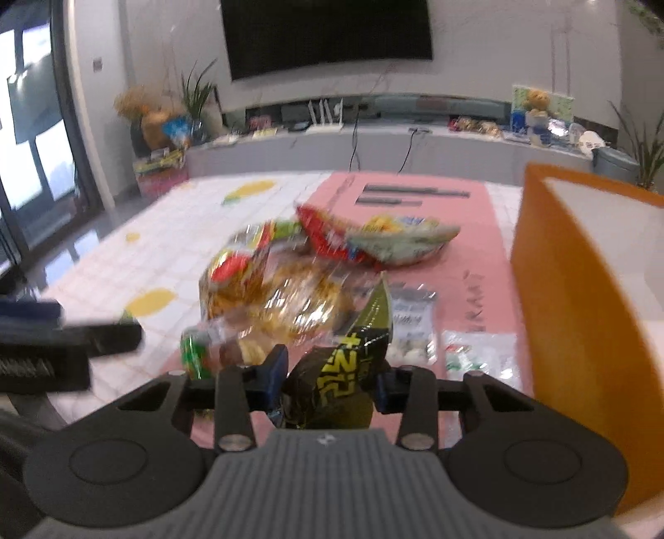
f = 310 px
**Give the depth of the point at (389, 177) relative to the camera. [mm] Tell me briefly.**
It's roughly 545 mm from the lens.

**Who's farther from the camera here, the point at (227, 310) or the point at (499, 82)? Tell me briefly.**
It would be the point at (499, 82).

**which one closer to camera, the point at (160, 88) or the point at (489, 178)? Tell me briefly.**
That would be the point at (489, 178).

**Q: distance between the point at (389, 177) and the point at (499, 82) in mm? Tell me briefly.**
Roughly 1322 mm in a straight line.

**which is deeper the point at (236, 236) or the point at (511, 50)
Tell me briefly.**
My answer is the point at (511, 50).

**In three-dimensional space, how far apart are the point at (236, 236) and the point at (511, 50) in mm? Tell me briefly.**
They're about 1720 mm apart.

